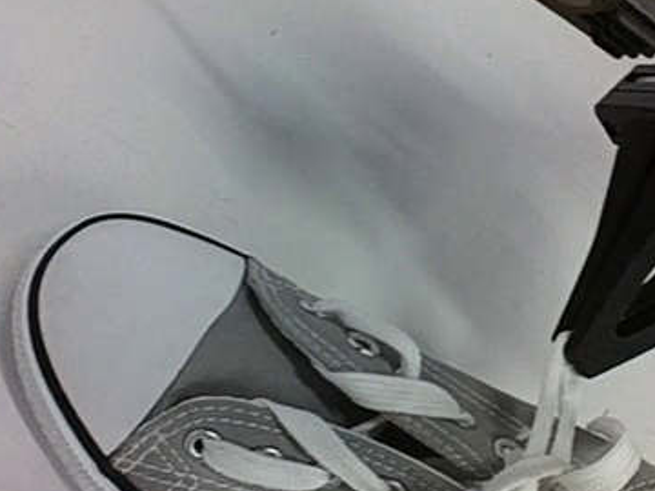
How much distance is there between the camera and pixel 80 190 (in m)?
0.222

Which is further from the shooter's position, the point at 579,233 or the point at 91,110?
the point at 579,233

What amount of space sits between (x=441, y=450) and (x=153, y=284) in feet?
0.284

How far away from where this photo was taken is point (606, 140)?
1.133 feet

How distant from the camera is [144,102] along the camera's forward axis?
254 millimetres

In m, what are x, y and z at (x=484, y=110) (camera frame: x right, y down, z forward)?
(0.085, -0.073, 0.321)

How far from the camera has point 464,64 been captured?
13.35 inches

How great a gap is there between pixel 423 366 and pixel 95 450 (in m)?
0.089

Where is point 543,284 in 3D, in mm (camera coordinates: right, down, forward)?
(96, 18, 266)

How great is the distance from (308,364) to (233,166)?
11.4cm

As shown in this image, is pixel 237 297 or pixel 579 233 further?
pixel 579 233

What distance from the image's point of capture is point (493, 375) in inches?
9.12

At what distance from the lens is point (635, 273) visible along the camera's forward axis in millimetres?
157

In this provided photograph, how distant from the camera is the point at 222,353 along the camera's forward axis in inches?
6.21

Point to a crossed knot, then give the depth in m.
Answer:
[544, 490], 0.134 m

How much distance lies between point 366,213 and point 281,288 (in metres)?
0.091

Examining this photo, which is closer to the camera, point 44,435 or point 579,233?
point 44,435

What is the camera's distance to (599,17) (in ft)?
0.476
